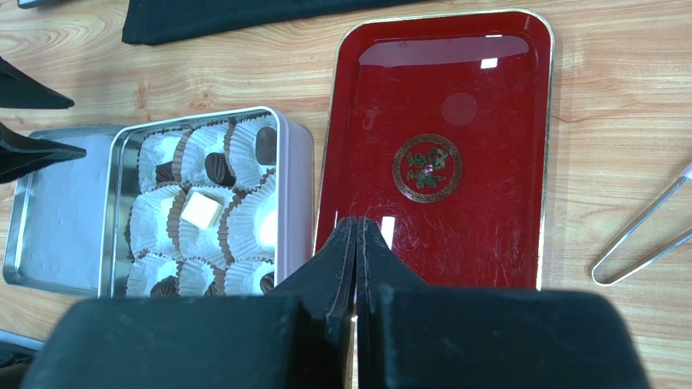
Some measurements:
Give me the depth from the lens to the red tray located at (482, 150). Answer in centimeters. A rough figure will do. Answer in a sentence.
Relative to the camera, the red tray located at (482, 150) sits at a depth of 29cm.
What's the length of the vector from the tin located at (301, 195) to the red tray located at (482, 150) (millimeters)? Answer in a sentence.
distance from the tin located at (301, 195) to the red tray located at (482, 150) is roughly 148mm
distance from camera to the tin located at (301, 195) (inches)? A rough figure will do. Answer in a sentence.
The distance between the lens and the tin located at (301, 195) is 13in.
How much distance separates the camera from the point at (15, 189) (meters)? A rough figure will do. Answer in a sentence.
In camera coordinates, the point at (15, 189) has a depth of 0.49m.
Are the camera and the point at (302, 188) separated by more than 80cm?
nope
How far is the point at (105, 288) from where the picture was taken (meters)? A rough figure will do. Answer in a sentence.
The estimated depth of the point at (105, 288) from the camera is 0.36m.
